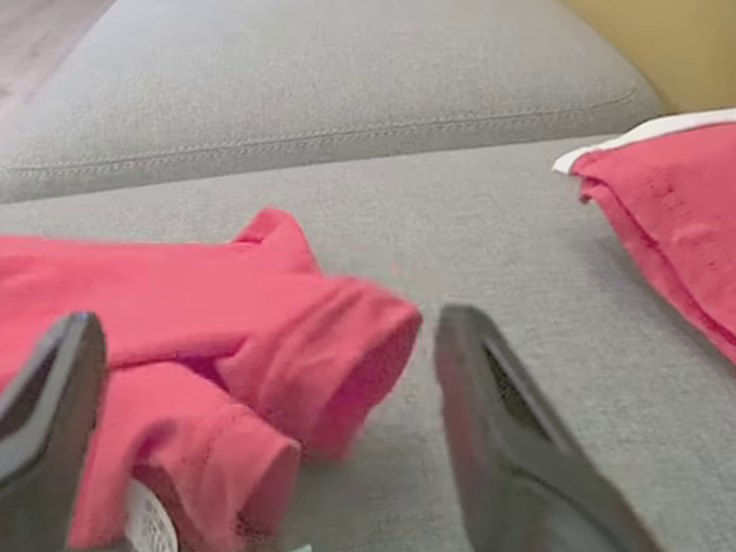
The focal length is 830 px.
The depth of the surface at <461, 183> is 42 cm.
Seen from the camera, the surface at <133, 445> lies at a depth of 20 cm.
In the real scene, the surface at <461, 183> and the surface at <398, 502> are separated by 22 cm, point to point.
